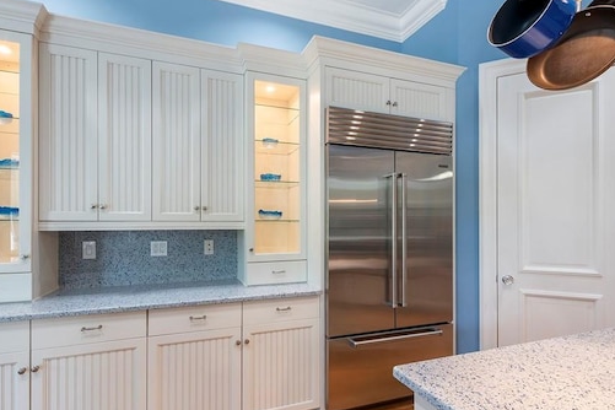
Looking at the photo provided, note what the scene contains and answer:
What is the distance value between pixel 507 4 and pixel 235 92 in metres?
1.66

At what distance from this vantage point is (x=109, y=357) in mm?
1668

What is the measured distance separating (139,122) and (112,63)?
37 cm

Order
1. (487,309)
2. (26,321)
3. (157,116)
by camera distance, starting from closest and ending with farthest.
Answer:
(26,321), (157,116), (487,309)

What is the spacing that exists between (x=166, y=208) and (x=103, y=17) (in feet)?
4.74

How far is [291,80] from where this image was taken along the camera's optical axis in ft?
7.93

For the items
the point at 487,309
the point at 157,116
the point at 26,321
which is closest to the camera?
the point at 26,321

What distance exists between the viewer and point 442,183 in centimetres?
257

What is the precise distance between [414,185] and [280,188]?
3.17 feet

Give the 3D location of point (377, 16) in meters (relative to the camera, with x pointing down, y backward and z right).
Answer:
(-1.71, -3.20, 0.63)

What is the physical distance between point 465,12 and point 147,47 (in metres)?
2.34

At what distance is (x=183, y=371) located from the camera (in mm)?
1812

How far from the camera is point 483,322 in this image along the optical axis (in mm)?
2509

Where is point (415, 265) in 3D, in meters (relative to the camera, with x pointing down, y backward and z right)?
(0.44, -2.45, 0.77)

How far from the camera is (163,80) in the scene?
7.01 ft

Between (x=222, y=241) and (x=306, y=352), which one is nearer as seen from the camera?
(x=306, y=352)

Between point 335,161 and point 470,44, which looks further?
point 470,44

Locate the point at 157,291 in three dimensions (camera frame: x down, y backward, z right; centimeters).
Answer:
(55, -205, -96)

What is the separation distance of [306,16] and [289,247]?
1.99 meters

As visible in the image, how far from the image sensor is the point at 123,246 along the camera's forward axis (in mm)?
2271

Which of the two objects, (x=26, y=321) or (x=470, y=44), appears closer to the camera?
(x=26, y=321)

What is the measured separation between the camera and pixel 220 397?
1884 mm

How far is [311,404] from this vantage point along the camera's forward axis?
2.12m
